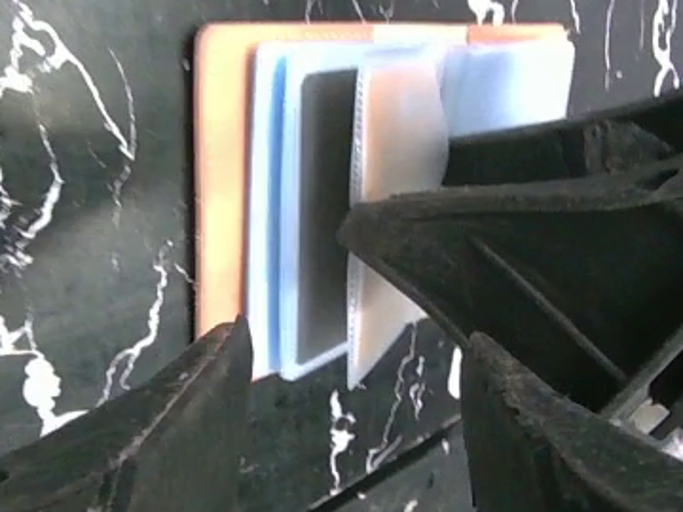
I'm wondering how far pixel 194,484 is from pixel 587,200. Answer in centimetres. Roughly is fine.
10
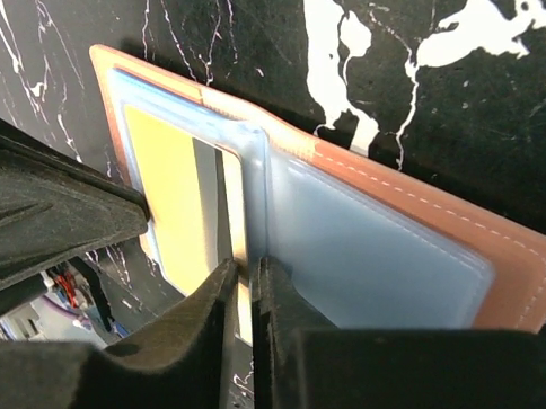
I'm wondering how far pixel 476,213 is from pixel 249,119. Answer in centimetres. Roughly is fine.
6
